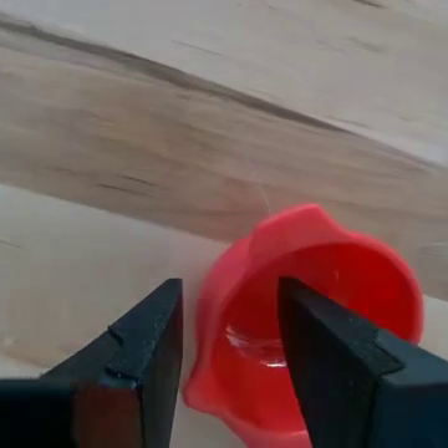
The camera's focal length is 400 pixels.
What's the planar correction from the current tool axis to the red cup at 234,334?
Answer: 2 mm to the right; 21 mm down
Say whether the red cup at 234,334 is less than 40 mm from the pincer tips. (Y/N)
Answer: Y
